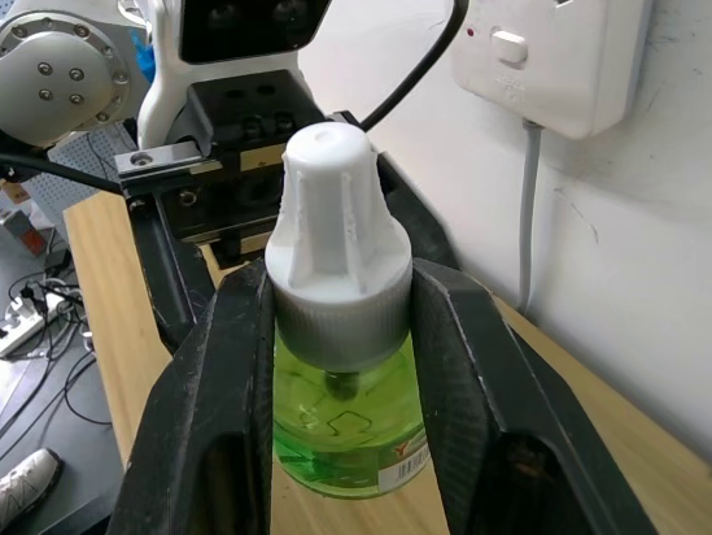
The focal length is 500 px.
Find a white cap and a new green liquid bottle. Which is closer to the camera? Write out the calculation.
White cap: at (336, 225), depth: about 8.0 cm
New green liquid bottle: at (339, 410), depth: about 10.1 cm
Compare the depths: 8.0 < 10.1
Closer to the camera: white cap
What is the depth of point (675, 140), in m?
0.21
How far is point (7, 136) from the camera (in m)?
0.23
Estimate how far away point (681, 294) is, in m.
0.24
